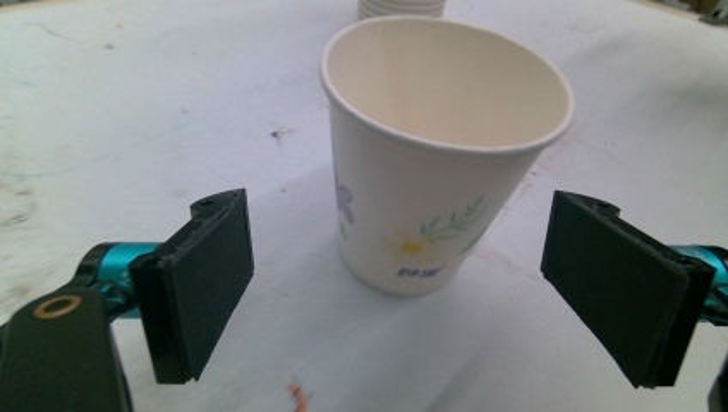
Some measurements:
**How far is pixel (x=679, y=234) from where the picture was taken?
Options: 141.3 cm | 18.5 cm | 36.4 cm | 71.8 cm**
18.5 cm

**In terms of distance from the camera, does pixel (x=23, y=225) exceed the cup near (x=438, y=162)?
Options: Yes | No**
Yes

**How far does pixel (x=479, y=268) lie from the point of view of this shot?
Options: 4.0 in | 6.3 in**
6.3 in

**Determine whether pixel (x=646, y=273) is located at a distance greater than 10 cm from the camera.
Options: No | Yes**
No

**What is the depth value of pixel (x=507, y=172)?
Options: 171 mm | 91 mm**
91 mm

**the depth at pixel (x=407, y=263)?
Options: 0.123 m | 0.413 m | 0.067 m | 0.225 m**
0.123 m

